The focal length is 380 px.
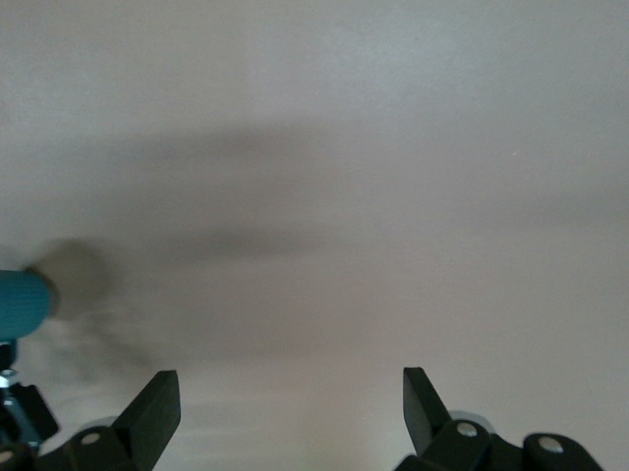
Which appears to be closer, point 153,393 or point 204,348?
point 153,393

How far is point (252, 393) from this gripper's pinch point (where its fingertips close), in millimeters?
377

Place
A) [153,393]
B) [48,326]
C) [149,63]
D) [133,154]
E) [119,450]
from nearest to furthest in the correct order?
[119,450] → [153,393] → [149,63] → [133,154] → [48,326]

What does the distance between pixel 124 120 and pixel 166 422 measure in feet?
1.11

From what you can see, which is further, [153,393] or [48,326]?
[48,326]

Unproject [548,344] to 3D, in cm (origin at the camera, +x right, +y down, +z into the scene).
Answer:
(29.1, 13.6, 47.3)

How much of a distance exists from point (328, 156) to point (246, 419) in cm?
37.3

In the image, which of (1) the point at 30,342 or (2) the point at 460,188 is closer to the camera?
(2) the point at 460,188

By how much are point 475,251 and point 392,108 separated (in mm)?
186

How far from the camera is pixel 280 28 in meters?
0.35

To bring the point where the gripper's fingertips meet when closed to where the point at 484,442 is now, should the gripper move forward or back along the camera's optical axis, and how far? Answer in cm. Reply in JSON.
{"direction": "back", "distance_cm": 6.6}

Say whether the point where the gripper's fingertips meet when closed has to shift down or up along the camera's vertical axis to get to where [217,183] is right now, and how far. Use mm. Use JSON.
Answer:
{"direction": "up", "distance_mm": 116}

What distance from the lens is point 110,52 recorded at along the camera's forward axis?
0.36 m

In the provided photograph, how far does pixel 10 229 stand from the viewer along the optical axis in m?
0.42

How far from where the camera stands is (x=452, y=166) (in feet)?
1.30

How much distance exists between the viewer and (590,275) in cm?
43.9

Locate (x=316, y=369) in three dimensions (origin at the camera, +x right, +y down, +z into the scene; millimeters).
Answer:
(0, 170, 488)

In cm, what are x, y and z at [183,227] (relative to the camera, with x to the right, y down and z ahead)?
(-14.8, -1.1, 42.1)

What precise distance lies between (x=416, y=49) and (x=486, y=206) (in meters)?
0.18

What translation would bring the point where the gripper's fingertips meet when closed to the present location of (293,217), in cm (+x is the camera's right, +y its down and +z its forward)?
(-1.5, -8.1, 25.3)

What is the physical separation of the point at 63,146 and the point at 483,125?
0.43m

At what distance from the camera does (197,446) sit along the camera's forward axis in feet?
1.76

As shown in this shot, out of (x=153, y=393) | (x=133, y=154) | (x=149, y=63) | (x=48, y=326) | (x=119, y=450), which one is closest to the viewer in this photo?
(x=119, y=450)

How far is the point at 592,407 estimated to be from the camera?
50.8 centimetres

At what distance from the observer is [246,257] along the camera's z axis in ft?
1.42

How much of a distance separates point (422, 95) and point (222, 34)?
199mm

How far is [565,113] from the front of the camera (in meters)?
0.38
